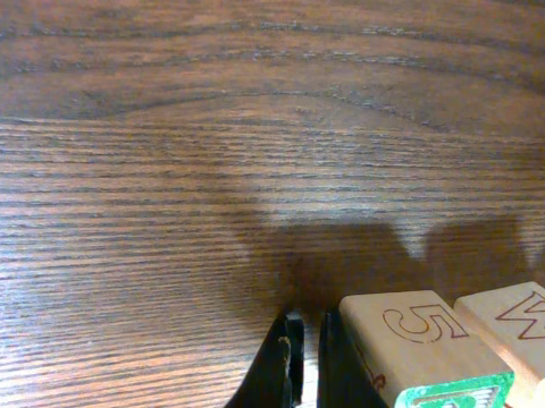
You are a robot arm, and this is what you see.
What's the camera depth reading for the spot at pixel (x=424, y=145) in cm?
Roughly 8.6 cm from the viewpoint.

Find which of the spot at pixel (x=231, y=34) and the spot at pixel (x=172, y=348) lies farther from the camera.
The more distant is the spot at pixel (x=172, y=348).

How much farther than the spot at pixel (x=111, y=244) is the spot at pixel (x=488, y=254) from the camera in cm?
It's 2.5 cm deeper.

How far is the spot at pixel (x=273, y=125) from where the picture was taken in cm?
Its depth is about 7.7 cm.

